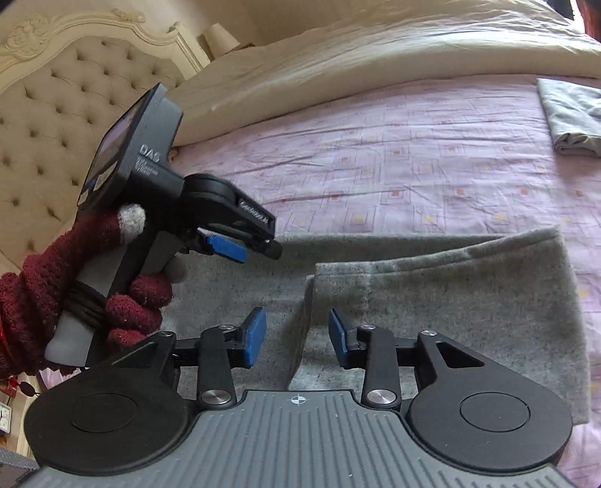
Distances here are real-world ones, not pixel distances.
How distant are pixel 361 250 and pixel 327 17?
2.20m

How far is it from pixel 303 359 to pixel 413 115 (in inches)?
16.61

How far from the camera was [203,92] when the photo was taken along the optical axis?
905 mm

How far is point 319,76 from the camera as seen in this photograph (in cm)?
57.0

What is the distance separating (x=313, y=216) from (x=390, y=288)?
0.16m

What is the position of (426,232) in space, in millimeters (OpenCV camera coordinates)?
(132, -20, 265)

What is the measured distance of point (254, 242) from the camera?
0.22 metres

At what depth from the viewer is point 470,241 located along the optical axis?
8.95 inches

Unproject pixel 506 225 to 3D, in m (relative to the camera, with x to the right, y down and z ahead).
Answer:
(0.209, -0.026, 0.222)

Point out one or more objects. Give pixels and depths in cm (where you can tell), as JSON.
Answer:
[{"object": "maroon glove", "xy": [124, 311], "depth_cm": 13.5}, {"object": "folded grey cloth", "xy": [571, 116]}, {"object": "tufted headboard", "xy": [56, 112]}, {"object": "pants", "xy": [450, 300], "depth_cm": 20.0}]

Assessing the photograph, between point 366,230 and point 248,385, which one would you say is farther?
point 366,230

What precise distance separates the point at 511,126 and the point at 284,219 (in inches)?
14.67

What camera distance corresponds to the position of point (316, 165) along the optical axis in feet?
1.40

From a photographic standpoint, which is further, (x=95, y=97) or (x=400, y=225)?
(x=95, y=97)

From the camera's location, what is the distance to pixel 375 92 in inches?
20.56

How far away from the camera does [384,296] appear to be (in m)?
0.22

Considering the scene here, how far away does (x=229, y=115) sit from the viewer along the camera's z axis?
705mm
